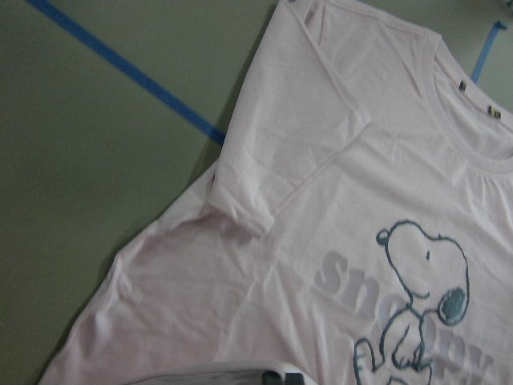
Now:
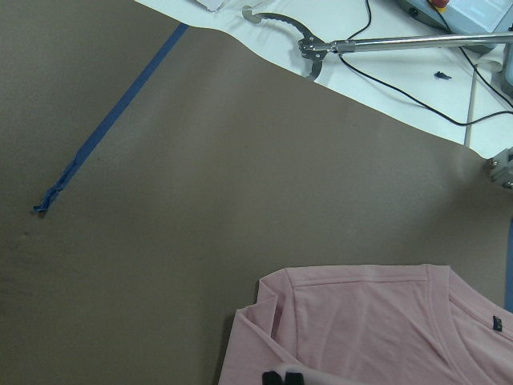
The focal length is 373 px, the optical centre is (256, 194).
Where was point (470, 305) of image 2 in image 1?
[448, 67]
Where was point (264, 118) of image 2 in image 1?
out of view
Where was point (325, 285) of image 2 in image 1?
[348, 12]
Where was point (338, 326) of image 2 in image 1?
[351, 42]
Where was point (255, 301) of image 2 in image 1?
out of view
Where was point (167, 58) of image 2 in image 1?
out of view
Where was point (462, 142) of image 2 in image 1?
out of view
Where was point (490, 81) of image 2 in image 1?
out of view
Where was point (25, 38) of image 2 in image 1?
out of view
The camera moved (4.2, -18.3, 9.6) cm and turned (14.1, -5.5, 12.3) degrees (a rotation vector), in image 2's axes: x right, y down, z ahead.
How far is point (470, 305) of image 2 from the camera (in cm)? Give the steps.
Same point in image 1: (448, 67)
Lens distortion: small
Without the rotation = (448, 67) rotated by (-14.1, 5.5, -12.3) degrees = (459, 118)
Disparity in y = 118 - 305 = -187 px
Pixels from centre = 118 - 194 = -76 px
Depth = (focal length × move down - pixels from centre × move ahead) / disparity = (373 × (-18.3) - (-76) × 9.6) / (-187) = (-6825.9 - (-729.6)) / (-187) = -6096.3 / (-187) = 32.6 cm
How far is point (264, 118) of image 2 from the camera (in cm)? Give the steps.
Same point in image 1: out of view, so can't triangulate
Depth ≈ 37.1 cm
